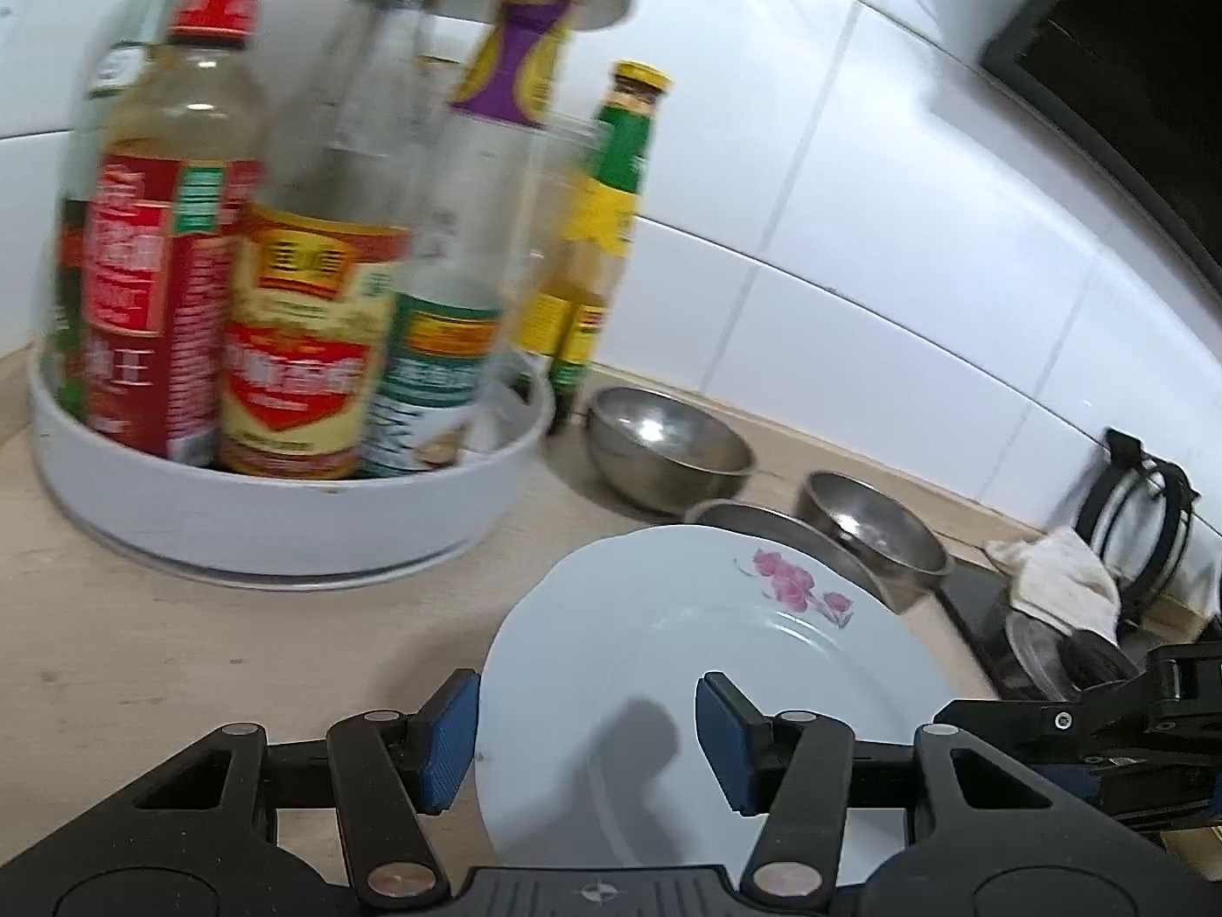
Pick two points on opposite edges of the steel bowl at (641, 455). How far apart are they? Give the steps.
Real size ~ 10.2 cm
Edges: (586, 416), (738, 492)
Apparent size = sqrt((738 - 586)**2 + (492 - 416)**2) = 170 px
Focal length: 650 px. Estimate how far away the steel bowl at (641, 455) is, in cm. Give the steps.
Depth = focal length * real size / apparent size = 650 * 10.2 / 170 = 39.0 cm
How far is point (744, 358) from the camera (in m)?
0.515
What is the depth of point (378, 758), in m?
0.085
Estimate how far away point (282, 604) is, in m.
0.244
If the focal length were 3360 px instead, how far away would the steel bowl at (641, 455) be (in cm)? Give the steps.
Depth = focal length * real size / apparent size = 3360 * 10.2 / 170 = 201.6 cm
